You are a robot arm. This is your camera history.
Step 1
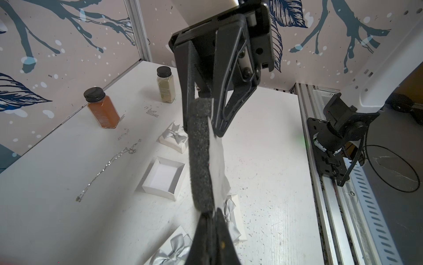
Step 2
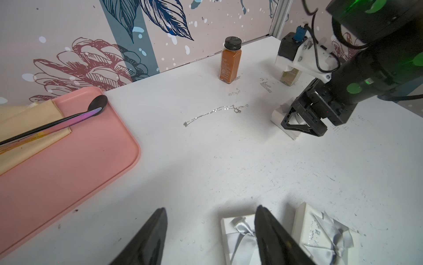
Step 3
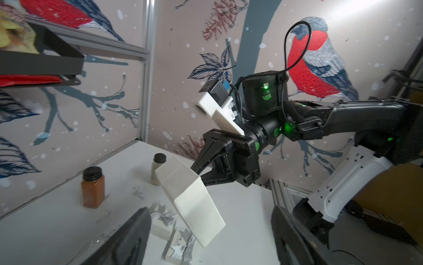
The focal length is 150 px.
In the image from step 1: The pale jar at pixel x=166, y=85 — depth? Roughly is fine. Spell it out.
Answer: nineteen inches
